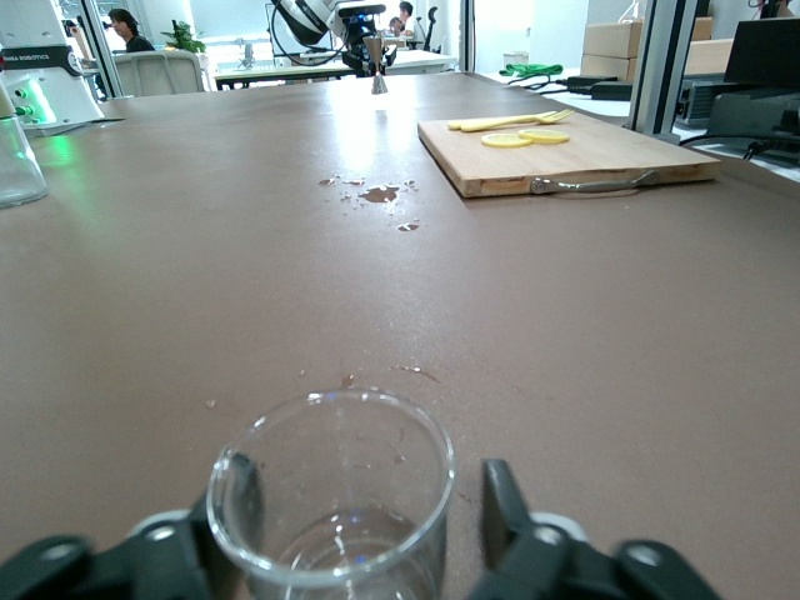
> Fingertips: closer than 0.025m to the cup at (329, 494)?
Yes.
